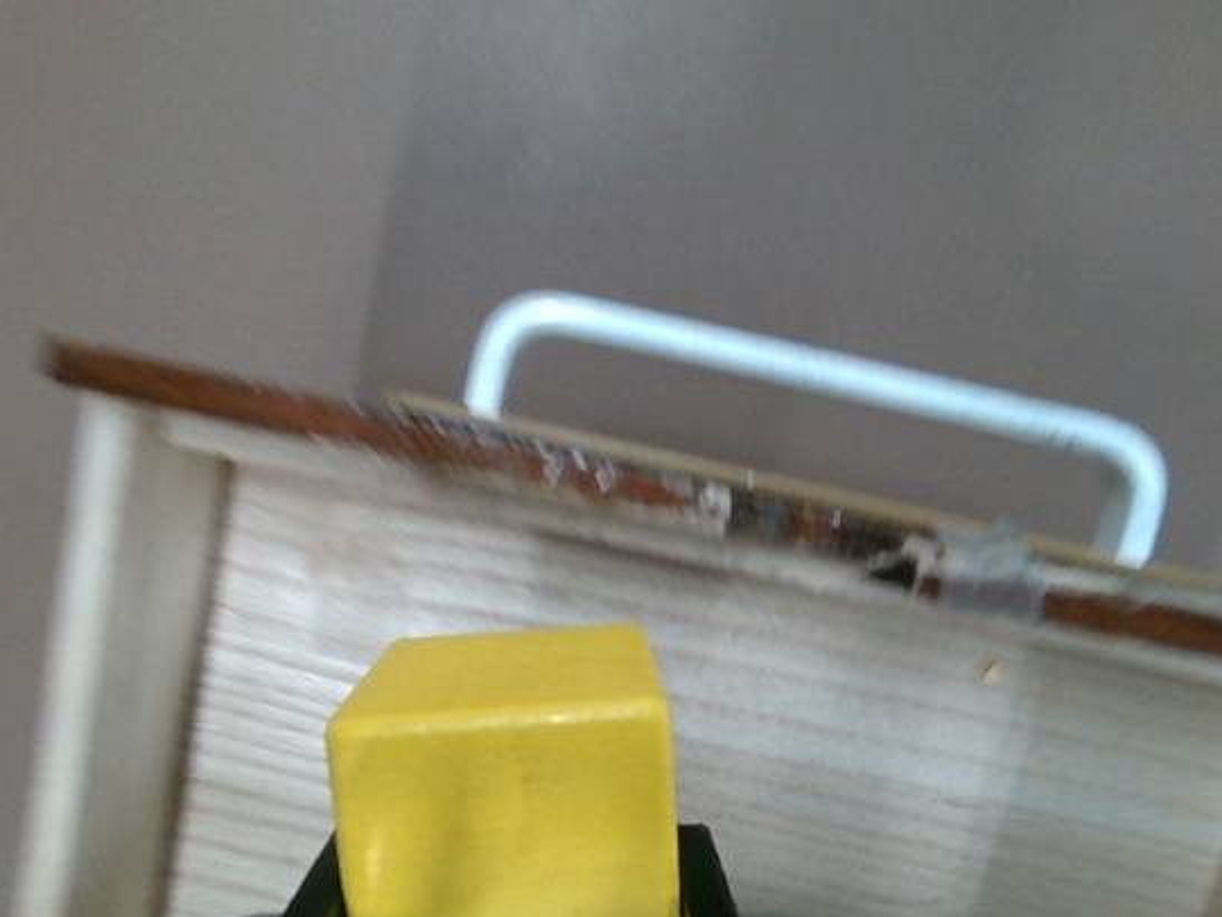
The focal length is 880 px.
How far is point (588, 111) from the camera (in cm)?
33.1
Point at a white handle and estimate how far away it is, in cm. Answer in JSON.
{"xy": [527, 317], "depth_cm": 20.8}
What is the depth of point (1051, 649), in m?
0.245
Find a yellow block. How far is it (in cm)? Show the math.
Location: (502, 780)
Opposite edges: (336, 838), (674, 815)
Span in pixels = √((674 - 336)² + (838 - 815)²) = 339 px
Real span ≈ 5.0 cm
Distance from the camera = focal length · real span / span in pixels = 880 · 5.0 / 339 = 13.0 cm
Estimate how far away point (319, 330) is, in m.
0.352
